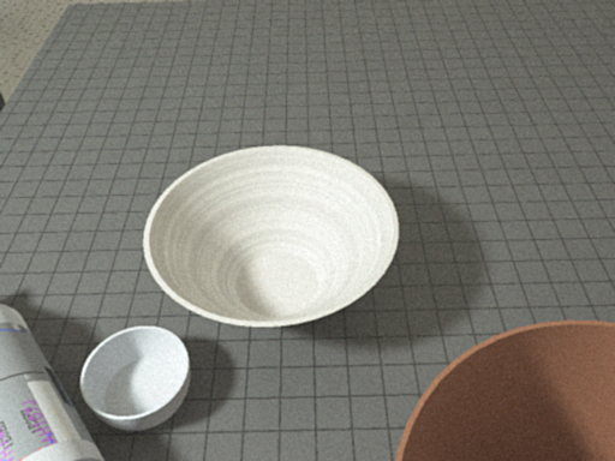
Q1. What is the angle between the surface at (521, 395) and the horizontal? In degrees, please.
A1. 78

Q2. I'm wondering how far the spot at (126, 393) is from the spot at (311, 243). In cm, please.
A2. 19.7

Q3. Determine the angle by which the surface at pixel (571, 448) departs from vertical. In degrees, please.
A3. 15

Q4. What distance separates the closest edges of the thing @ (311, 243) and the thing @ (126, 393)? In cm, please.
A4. 3.0

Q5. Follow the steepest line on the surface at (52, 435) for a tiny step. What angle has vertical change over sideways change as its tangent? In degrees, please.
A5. 30

